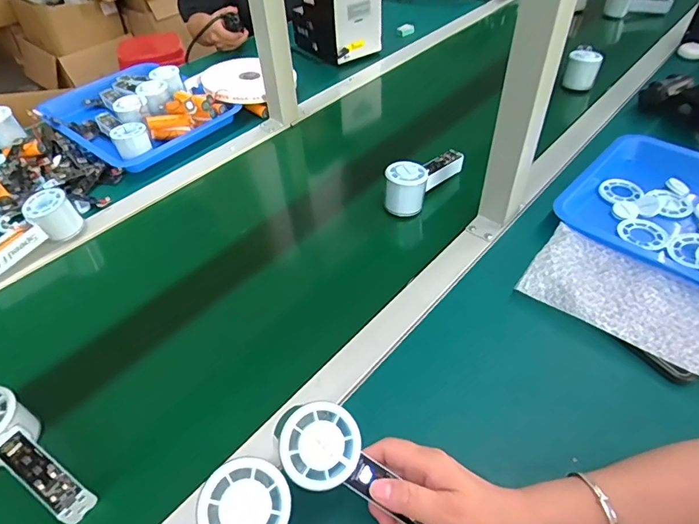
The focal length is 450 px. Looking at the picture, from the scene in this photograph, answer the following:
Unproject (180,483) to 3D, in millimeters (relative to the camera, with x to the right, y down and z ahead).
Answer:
(-257, 336, 687)

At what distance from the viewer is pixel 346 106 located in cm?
105.8

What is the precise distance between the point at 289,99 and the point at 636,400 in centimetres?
67.2

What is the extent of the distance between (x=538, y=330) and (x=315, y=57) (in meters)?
0.79

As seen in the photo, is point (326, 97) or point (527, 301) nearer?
point (527, 301)

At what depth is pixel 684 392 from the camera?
1.480 feet

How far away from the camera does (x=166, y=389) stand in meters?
0.73

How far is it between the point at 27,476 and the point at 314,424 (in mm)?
264

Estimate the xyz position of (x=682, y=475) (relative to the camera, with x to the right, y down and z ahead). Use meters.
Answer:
(0.245, 0.157, 0.338)

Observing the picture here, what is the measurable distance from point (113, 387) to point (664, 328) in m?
0.72

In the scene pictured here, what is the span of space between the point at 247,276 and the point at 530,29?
0.57 m

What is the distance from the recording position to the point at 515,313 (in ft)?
1.77

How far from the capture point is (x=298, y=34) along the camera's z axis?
1032 mm

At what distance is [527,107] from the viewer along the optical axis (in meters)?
0.49

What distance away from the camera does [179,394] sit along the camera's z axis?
2.425 feet

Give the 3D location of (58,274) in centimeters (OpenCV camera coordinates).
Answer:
(-42.4, 1.8, 65.8)

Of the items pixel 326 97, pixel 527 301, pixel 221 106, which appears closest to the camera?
pixel 527 301

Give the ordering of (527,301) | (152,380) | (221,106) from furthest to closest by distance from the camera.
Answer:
(221,106)
(152,380)
(527,301)

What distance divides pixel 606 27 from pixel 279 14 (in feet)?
3.03

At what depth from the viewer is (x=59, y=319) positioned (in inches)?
26.69

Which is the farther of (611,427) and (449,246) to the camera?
(449,246)

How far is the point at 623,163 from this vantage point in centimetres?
69.5

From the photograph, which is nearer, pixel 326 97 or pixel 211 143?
pixel 211 143
